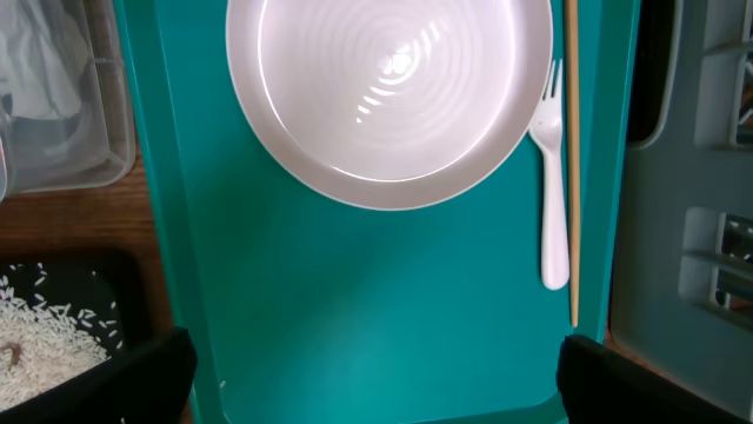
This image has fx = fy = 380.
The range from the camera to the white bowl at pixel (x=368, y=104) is 9.3 in.
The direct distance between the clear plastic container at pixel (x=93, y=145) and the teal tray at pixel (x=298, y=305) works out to 6.3 in.
